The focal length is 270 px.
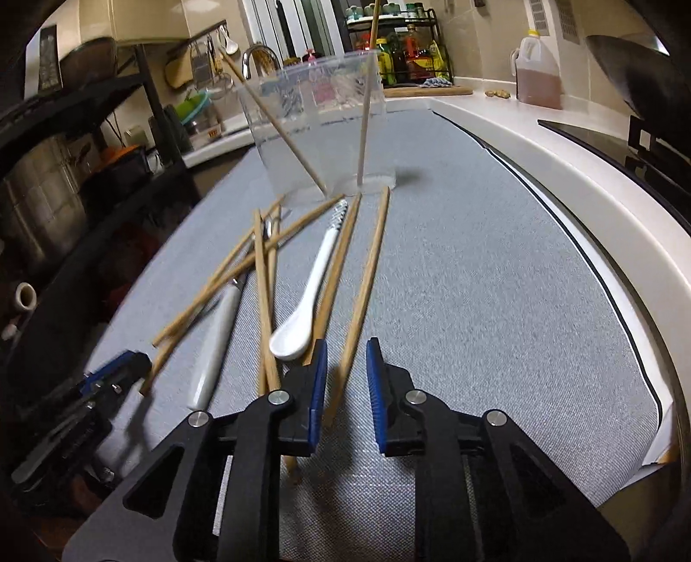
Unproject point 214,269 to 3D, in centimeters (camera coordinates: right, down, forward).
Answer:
(-12.7, -1.3, 23.7)

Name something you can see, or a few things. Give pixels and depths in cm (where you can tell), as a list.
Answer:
- white spoon (302,311): 16.2 cm
- chopstick (363,285): 17.4 cm
- white-handled fork (216,342): 15.5 cm
- oil jug (538,74)
- clear cup (320,126)

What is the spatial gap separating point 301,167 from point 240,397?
0.238m

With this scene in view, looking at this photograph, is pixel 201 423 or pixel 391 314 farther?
pixel 391 314

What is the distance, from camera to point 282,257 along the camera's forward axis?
224mm

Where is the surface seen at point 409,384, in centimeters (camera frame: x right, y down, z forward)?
(2.3, 3.6, 8.9)

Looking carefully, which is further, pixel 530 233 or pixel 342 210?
pixel 342 210

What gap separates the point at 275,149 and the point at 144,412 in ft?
0.912

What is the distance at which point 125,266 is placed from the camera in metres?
0.585

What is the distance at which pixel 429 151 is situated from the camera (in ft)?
1.140

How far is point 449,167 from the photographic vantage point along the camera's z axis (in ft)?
0.960

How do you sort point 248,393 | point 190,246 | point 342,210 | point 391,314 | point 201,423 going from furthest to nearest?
point 190,246
point 342,210
point 391,314
point 248,393
point 201,423

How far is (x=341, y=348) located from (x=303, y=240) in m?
0.122

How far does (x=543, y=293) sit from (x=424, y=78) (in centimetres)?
111.8

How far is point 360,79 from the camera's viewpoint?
0.199 m

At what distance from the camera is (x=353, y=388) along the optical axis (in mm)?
127

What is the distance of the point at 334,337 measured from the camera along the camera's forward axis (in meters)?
0.152

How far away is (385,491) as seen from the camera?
8.6 cm
